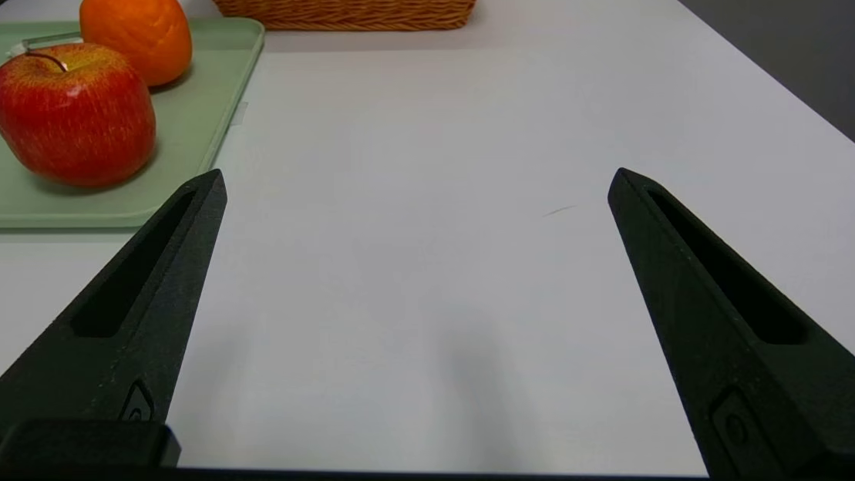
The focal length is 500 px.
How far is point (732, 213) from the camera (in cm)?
26.8
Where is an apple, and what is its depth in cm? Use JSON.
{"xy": [65, 92], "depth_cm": 24.6}
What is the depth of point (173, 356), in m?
0.09
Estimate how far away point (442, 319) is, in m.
0.22
